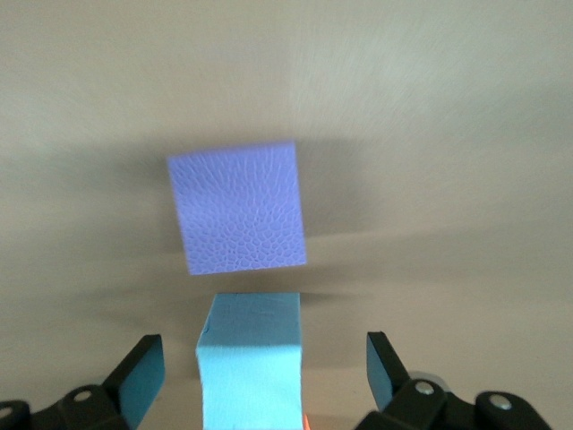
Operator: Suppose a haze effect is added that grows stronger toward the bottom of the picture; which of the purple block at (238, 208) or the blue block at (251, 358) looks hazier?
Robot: the blue block
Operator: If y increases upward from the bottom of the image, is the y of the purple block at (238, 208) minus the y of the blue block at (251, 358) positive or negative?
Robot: positive
